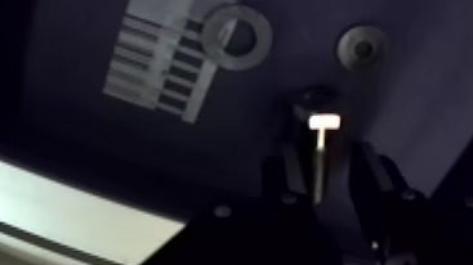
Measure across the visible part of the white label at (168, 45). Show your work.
Real size ≈ 3.0 cm
Edge pixels: (120, 30), (203, 56)
Size in pixels = √((203 − 120)² + (56 − 30)²) = 87 px
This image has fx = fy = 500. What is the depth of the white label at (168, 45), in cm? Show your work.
Depth = focal length × real size / size in pixels = 500 × 3.0 / 87 = 17.2 cm
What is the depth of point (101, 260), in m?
0.237
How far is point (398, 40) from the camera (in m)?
0.163
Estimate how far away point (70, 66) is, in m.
0.171
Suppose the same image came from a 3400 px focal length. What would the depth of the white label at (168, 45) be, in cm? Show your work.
Depth = focal length × real size / size in pixels = 3400 × 3.0 / 87 = 117.2 cm
